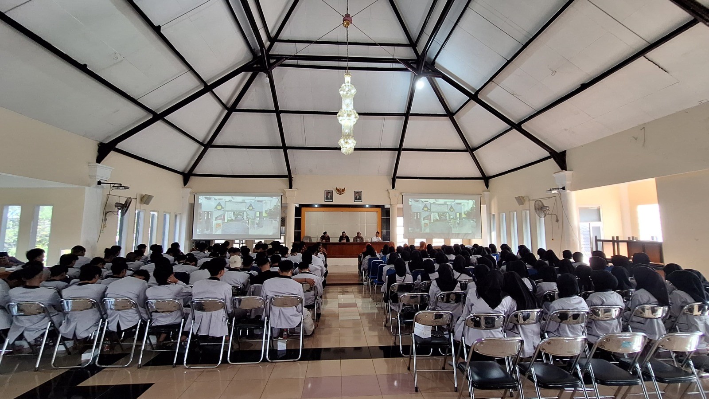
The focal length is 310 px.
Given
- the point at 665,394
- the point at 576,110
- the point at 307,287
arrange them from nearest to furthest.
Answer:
1. the point at 665,394
2. the point at 307,287
3. the point at 576,110

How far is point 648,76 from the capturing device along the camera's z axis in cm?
558

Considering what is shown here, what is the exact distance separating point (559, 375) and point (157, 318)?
4.31 m

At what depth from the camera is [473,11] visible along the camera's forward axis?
21.4 feet

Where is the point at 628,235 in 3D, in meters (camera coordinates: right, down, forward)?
(9.31, 1.23, 10.39)

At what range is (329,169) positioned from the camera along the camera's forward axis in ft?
41.6

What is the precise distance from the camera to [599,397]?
2.55 m

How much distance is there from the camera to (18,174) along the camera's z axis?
18.7ft

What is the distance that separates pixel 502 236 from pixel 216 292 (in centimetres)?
1158

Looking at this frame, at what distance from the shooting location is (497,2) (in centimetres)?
599

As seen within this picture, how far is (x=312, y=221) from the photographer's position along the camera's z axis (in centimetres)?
1453

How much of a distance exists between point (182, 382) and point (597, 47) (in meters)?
8.24

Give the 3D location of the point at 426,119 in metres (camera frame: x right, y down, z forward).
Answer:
(2.49, -2.78, 10.55)

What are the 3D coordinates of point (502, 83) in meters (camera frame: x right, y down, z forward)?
(3.78, -2.95, 7.79)

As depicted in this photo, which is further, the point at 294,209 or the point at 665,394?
the point at 294,209

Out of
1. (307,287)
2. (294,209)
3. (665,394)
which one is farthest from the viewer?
(294,209)

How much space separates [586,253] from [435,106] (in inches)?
309

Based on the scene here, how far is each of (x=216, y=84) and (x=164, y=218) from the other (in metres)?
5.72

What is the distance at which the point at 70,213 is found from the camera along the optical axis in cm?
734

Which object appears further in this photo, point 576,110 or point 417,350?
point 576,110

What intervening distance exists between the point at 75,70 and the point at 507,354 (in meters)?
7.83

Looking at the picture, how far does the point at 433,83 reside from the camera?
9266 millimetres
